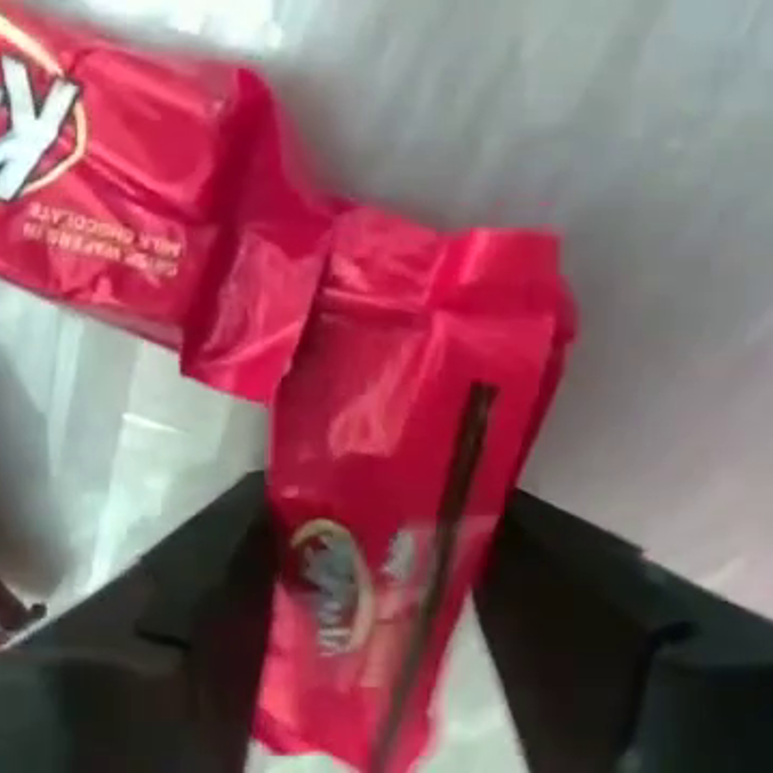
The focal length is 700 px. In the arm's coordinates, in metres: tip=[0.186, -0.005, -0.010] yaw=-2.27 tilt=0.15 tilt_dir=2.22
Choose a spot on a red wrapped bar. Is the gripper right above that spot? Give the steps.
Red wrapped bar: at (396, 505)
Where the gripper would land: (368, 516)
Error right in the image ≈ 0.002 m
Error up in the image ≈ 0.020 m
Image right, in the arm's axes = (cos(yaw), sin(yaw)) = (cos(-2.27), sin(-2.27)) = (-0.644, -0.765)
Image up, in the arm's axes = (-sin(yaw), cos(yaw)) = (0.765, -0.644)
Move = error right * image right + error up * image up = 0.002 * (-0.644, -0.765) + 0.020 * (0.765, -0.644) = (0.014, -0.014) m
Goal = tip + move = (0.186, -0.005) + (0.014, -0.014) = (0.200, -0.019) m
Length of the move = sqrt(0.014^2 + (-0.014)^2) = 0.01980 m
Lined up (within 0.02 m)? 0.01980 < 0.02, so yes
